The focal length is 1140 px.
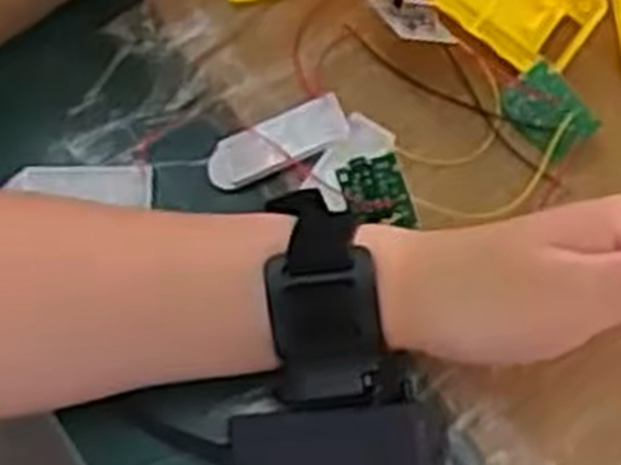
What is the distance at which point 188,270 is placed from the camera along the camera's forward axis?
395 millimetres

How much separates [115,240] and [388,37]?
14.3 cm

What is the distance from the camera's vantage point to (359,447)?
1.323ft

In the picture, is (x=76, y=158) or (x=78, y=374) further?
(x=76, y=158)

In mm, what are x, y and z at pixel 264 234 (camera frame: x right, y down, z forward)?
(-16, 0, 392)

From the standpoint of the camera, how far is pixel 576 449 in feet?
1.379

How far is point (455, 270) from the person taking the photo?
14.13 inches

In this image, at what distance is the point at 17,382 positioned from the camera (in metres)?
0.406

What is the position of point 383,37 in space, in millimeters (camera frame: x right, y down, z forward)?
(30, -80, 461)

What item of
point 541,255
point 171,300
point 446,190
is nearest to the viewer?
point 541,255

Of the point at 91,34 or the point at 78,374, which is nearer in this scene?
the point at 78,374

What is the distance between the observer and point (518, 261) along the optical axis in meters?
0.351

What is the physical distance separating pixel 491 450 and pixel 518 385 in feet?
0.085

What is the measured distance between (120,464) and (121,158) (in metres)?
0.119

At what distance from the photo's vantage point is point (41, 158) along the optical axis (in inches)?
18.15

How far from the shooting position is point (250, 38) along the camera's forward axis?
1.543 feet

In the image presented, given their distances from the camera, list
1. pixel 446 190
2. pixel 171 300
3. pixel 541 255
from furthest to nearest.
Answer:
pixel 446 190
pixel 171 300
pixel 541 255

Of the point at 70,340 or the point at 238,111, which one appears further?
the point at 238,111

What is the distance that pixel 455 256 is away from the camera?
364mm

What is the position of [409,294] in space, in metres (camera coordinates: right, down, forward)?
(0.031, 0.019, 0.358)

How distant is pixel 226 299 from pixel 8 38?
156mm

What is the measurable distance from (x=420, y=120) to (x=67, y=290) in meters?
0.156

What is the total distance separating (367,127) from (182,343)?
11.5 cm
